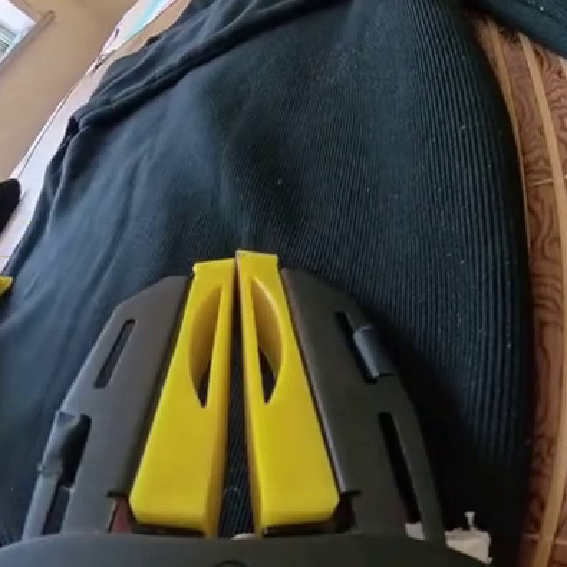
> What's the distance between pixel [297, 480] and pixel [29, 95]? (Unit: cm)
208.8 centimeters
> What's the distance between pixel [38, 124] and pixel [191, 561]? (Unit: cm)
202.3 centimeters
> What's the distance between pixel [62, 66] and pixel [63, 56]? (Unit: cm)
6.3 centimeters
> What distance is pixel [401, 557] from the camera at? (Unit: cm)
5.0 centimeters
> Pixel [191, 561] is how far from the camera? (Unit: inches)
1.8 inches
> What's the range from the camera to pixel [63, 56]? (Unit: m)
1.612 meters
